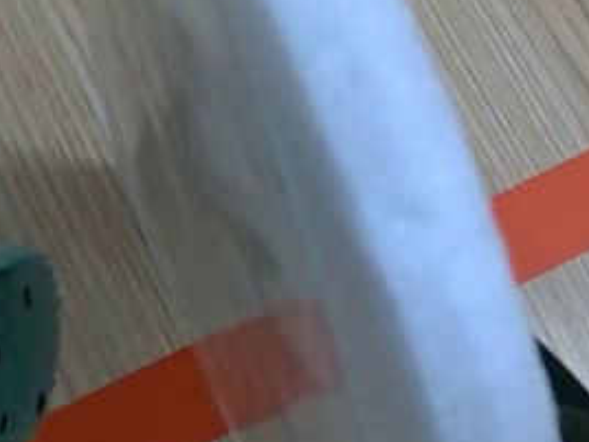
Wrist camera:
(1) What's the camera depth reading for point x=387, y=256? Give it in millimeters.
Solution: 62mm
(2) If I'm looking through this camera, how far away is the plaque near x=374, y=177? Give it in millimeters.
Solution: 61mm
(3) Let me check the distance from point x=40, y=111 to point x=49, y=168. Give it in millimeters.
Solution: 14mm
(4) Estimate how far from the lens point x=403, y=172 is. Give it in millimeters.
Solution: 61mm
